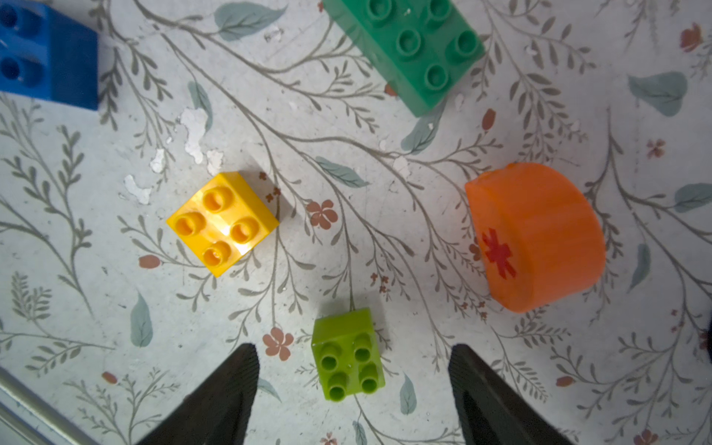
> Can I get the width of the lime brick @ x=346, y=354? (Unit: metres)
Somewhere near 0.031 metres.
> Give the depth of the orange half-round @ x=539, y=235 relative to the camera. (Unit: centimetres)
It's roughly 9.9 centimetres from the lens.
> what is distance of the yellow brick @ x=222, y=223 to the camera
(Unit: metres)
It's 0.108 metres away.
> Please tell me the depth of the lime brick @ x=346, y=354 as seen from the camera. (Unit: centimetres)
Its depth is about 12.3 centimetres.
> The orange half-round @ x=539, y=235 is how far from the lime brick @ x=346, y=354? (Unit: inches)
3.9 inches
